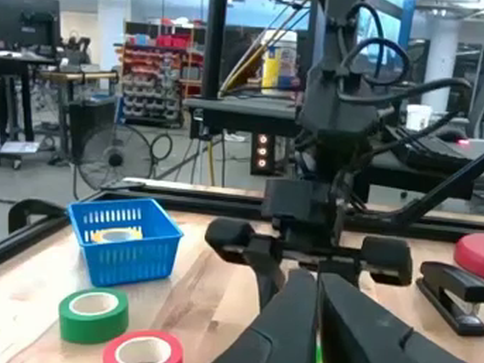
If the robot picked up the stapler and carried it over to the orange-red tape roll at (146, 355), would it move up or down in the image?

Down.

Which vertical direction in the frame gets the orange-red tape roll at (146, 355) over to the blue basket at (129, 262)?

Up.

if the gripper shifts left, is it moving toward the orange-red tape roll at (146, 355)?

Yep.

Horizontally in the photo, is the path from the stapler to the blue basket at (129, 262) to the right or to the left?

Left.

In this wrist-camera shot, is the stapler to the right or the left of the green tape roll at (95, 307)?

Right.

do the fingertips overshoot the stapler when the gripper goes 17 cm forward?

Nope.

